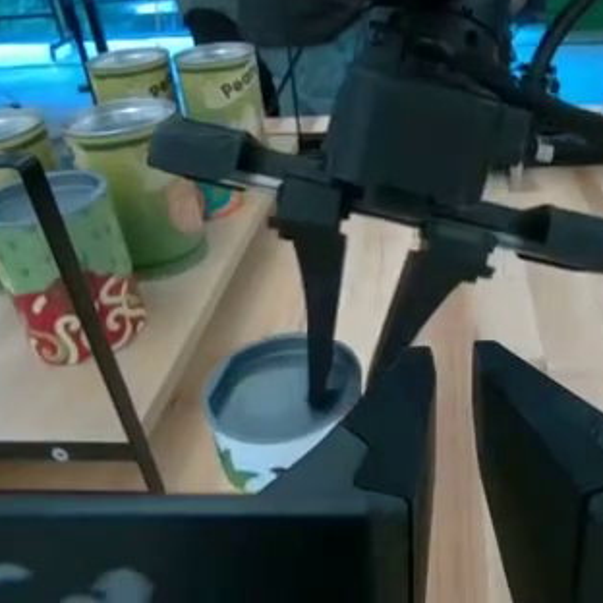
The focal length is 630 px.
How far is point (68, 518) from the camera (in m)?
0.035
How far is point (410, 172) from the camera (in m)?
0.206
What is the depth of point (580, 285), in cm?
45.2
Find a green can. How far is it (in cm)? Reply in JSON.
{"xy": [128, 72], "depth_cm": 47.0}
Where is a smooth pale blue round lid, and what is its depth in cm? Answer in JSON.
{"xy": [4, 207], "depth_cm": 30.6}
